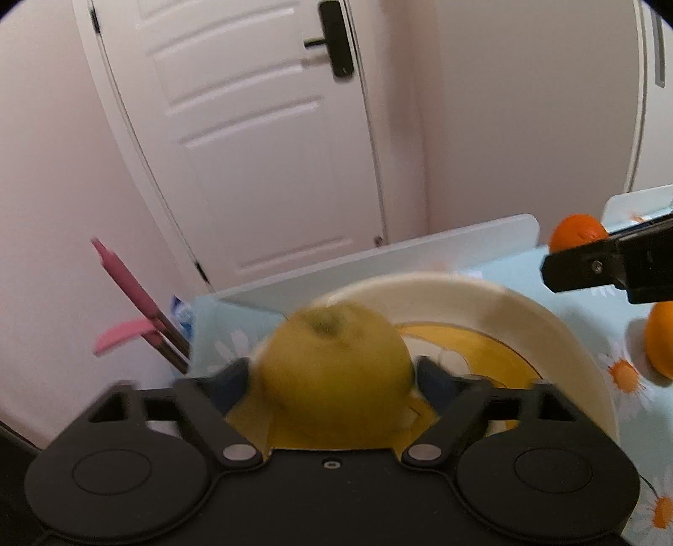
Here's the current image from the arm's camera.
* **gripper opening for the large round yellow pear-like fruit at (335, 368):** 0.066 metres
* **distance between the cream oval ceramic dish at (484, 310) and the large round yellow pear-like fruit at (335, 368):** 0.110 metres
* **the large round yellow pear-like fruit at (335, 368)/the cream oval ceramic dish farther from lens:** the cream oval ceramic dish
